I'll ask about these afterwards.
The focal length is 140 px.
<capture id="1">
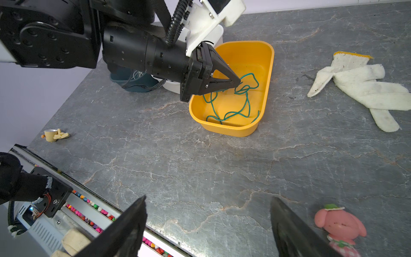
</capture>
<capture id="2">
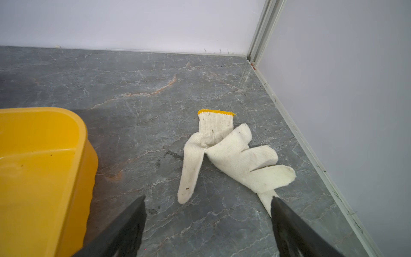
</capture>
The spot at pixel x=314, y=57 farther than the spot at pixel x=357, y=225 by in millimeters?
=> 61 millimeters.
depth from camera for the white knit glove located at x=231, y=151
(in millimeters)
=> 210 millimeters.
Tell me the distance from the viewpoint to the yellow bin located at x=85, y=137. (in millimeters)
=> 146 millimeters.
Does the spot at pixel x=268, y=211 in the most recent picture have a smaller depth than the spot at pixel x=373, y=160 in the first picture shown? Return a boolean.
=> True
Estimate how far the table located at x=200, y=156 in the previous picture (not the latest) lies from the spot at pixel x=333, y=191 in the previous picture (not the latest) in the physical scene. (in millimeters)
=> 251 millimeters.
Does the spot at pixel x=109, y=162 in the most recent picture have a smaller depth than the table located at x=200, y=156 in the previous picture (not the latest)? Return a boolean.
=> True
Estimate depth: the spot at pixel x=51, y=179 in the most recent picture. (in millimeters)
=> 174 millimeters.
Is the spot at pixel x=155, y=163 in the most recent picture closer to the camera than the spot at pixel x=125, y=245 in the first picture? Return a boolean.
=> False
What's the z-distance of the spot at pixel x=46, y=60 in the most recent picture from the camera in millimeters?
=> 300 millimeters.
